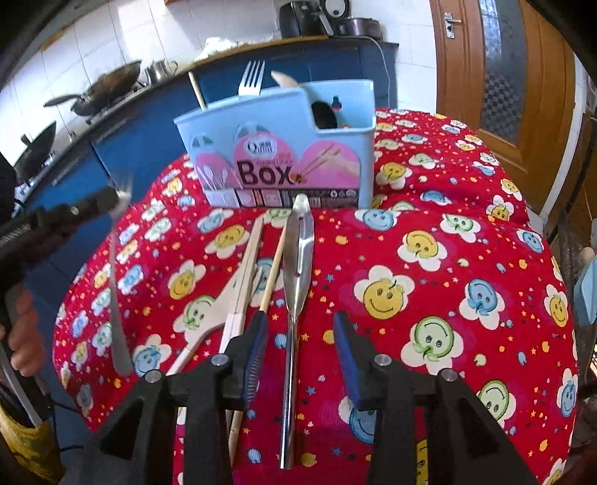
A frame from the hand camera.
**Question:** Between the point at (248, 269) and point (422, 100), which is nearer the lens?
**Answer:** the point at (248, 269)

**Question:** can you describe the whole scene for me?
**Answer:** a kitchen is seen past a black gripper, with a table covered in a red cloth patterned with smiley flowers. a light blue utensil box stands on it, with a metal knife and some wooden utensils lying in front. behind are blue cabinets, a counter with pans and a wooden door, and another dark gripper holds a fork at the left.

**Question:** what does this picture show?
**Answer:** it shows a gripper's view of a kitchen table with cutlery and a light blue utensil box on a bright red cloth.

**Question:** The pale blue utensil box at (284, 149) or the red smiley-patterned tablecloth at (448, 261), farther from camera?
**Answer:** the pale blue utensil box

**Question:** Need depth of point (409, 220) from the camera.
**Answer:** 171 mm

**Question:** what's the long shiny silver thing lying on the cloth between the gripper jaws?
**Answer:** it's a metal table knife.

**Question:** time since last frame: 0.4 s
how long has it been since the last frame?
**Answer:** 0.4 s

